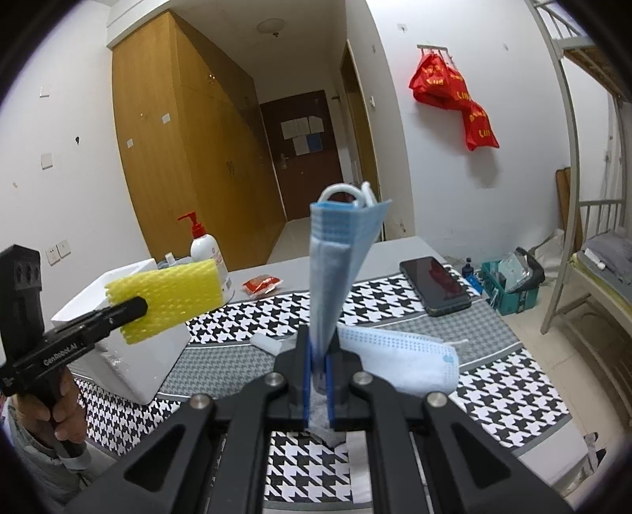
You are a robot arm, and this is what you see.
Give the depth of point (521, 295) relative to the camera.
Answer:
Roughly 41.2 inches from the viewpoint.
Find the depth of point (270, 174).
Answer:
Roughly 131.3 inches from the viewpoint.
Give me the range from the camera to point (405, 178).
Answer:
Maybe 50.6 inches.
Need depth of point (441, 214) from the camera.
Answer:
49.7 inches or so.
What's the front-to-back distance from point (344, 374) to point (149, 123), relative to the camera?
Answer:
Something like 40.2 inches.
